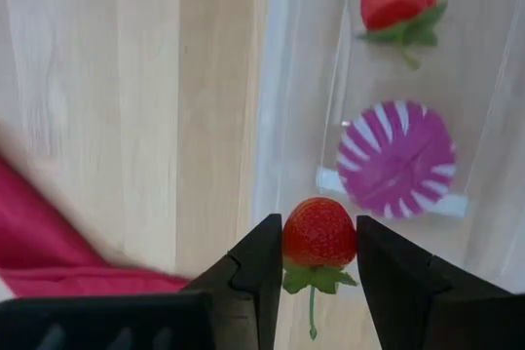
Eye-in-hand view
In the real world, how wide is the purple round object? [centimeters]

4.9 centimetres

